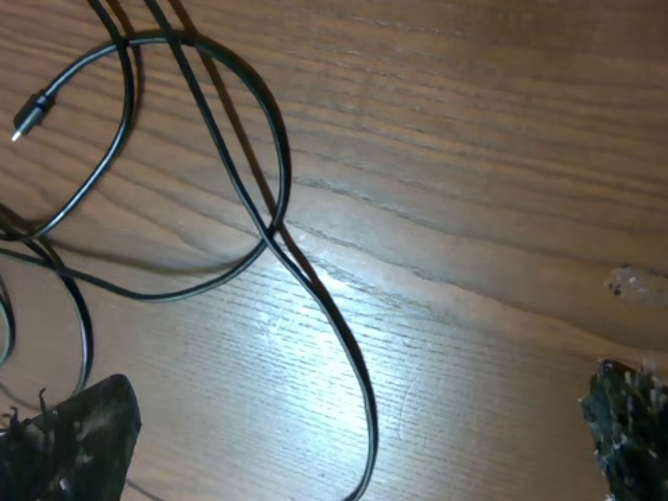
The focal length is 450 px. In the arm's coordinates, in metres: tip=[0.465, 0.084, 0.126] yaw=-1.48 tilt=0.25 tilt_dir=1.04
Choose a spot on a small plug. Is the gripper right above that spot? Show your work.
Small plug: pixel (39, 103)
Spot straight below the gripper: (407, 245)
Offset right in the image: about -0.198 m
Offset up in the image: about 0.068 m
Image right, in the arm's axes = (cos(yaw), sin(yaw)) = (cos(-1.48), sin(-1.48)) = (0.091, -0.996)
Image up, in the arm's axes = (-sin(yaw), cos(yaw)) = (0.996, 0.091)
Move = offset right * image right + offset up * image up = -0.198 * (0.091, -0.996) + 0.068 * (0.996, 0.091) = (0.050, 0.203) m
Target = tip + move = (0.465, 0.084) + (0.050, 0.203) = (0.515, 0.287) m
Distance to move = sqrt(0.050^2 + 0.203^2) = 0.209 m
Lined up (within 0.02 m)? 0.209 >= 0.02, so no
